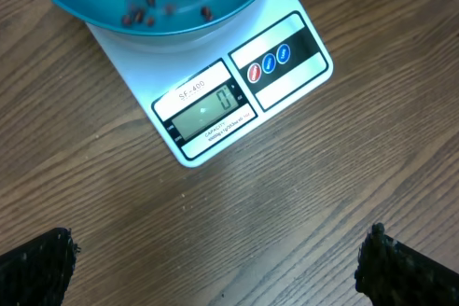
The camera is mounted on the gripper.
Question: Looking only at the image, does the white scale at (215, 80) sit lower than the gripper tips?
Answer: No.

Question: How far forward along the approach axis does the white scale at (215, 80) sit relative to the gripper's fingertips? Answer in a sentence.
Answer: Along the gripper's pointing direction, the white scale lies ahead of the fingertips by 17 cm.

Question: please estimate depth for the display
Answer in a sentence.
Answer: The display lies at roughly 25 cm from the camera.

